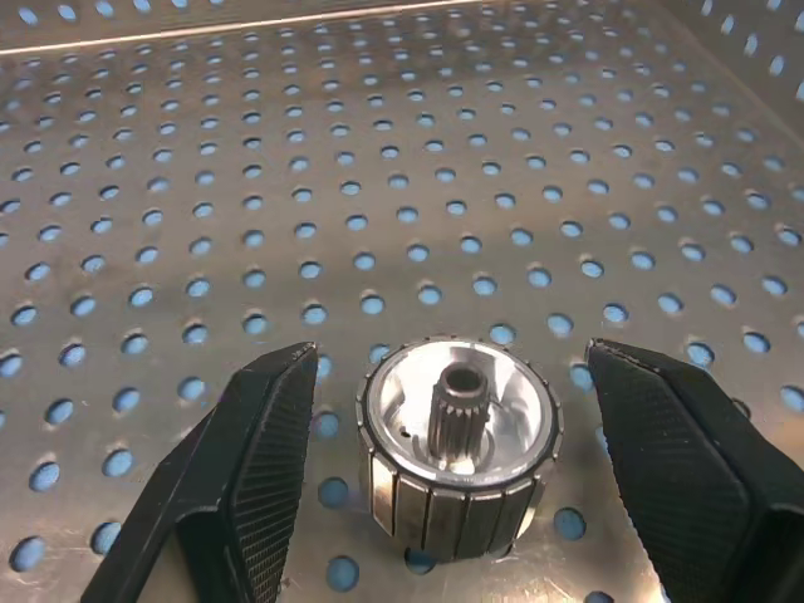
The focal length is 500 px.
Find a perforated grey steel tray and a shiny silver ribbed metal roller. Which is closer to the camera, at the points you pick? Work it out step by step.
Perforated grey steel tray: pixel (241, 179), depth ~ 18.4 cm
Shiny silver ribbed metal roller: pixel (461, 426), depth ~ 8.8 cm
Compare the depths: 8.8 < 18.4
Closer: shiny silver ribbed metal roller
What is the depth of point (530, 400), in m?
0.10
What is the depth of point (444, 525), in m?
0.09
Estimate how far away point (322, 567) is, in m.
0.10
